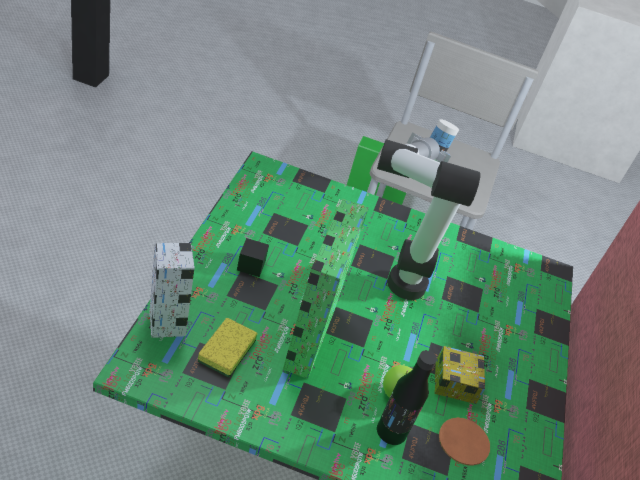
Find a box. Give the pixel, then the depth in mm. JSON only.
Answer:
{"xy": [459, 375], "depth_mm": 1480}

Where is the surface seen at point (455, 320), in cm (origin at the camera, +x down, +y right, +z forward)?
(18.1, 30.4, 166.4)

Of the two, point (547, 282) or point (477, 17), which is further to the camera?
point (477, 17)

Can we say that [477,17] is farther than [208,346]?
Yes

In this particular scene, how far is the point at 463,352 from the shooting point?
5.010 feet

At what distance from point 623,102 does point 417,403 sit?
9.069 feet

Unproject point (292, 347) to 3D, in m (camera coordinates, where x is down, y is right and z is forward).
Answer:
(0.205, -0.052, 1.417)

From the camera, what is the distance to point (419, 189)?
2.663 metres

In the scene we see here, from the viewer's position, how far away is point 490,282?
1781mm

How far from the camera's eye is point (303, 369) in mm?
1449

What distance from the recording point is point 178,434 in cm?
227.7

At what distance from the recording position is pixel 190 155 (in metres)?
3.274

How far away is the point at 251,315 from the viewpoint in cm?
155.2

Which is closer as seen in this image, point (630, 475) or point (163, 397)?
point (630, 475)

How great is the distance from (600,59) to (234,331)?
105.59 inches

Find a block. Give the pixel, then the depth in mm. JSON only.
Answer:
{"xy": [252, 257], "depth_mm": 1601}

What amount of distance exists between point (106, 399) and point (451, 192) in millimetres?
1423

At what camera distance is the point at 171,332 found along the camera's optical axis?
1.459 metres

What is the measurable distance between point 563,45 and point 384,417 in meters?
2.647
